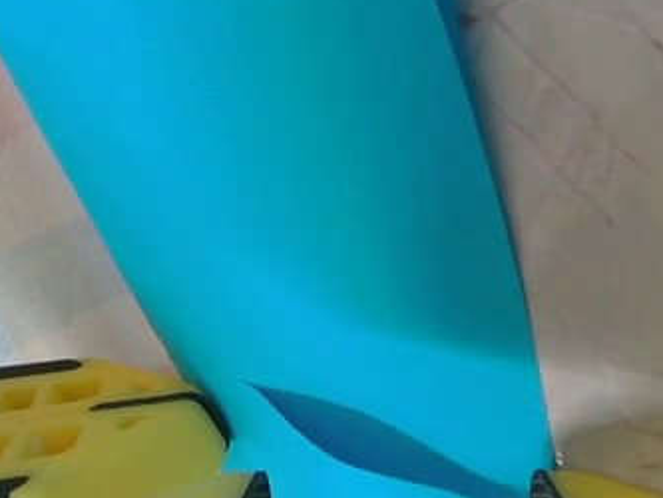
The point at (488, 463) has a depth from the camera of 99 mm.
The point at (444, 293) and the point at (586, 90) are 32 mm apart.
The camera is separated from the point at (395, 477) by 118 mm.
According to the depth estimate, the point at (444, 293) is 89 mm from the camera.
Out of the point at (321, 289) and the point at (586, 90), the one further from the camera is the point at (321, 289).
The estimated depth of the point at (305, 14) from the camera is 82 mm.
